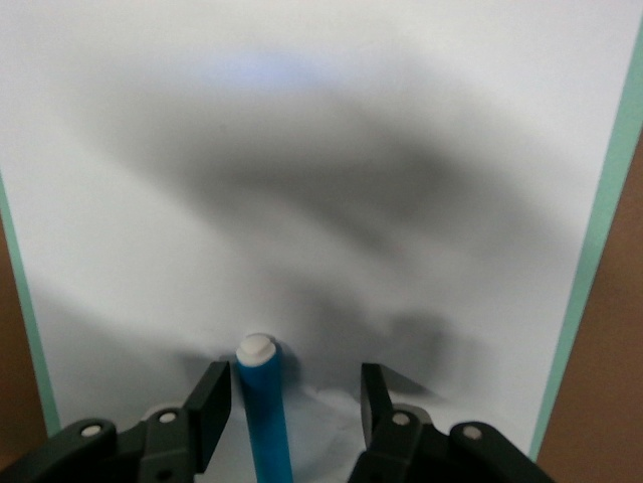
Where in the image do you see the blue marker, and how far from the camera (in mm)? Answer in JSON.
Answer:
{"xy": [264, 404], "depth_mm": 156}

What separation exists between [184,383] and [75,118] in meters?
0.112

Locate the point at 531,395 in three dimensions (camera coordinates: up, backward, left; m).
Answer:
(-0.061, -0.155, -0.084)

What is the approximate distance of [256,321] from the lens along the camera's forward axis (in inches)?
6.07

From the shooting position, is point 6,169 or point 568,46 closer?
point 568,46

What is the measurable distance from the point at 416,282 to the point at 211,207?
80 millimetres

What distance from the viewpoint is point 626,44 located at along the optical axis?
0.115 metres

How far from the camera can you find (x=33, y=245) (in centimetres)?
15.2

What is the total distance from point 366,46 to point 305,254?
2.83 inches

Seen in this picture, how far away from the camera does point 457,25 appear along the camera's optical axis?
117mm

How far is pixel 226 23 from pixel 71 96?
0.060m

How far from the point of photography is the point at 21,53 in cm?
13.0

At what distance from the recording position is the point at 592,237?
0.134 m

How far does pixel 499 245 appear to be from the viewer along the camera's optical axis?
13.7 cm

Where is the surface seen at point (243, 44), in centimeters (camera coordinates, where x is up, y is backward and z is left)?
(6.3, -12.4, 2.6)

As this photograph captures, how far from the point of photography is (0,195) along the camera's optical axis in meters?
0.147

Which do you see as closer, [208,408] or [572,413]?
[208,408]
